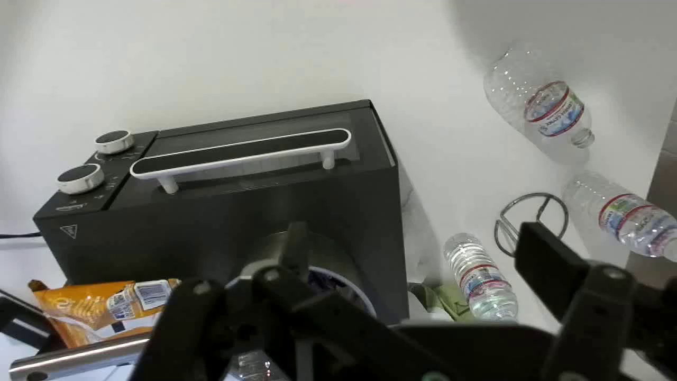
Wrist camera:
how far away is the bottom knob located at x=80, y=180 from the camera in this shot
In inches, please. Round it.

15 in

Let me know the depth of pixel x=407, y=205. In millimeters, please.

613 mm

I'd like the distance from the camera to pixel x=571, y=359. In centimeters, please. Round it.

7 cm

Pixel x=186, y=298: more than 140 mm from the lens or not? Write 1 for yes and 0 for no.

0

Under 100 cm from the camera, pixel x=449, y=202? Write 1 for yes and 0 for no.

1

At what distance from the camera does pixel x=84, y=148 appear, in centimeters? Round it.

54 cm

